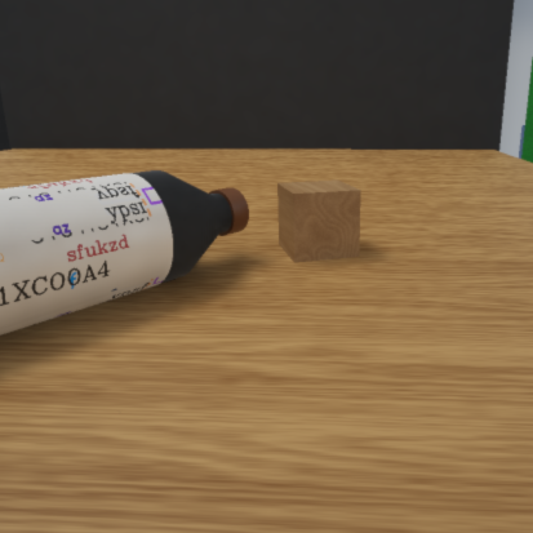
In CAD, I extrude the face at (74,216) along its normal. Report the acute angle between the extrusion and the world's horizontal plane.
Roughly 39°
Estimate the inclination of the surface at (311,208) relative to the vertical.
Roughly 0°
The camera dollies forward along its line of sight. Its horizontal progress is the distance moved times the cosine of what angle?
Roughly 18°
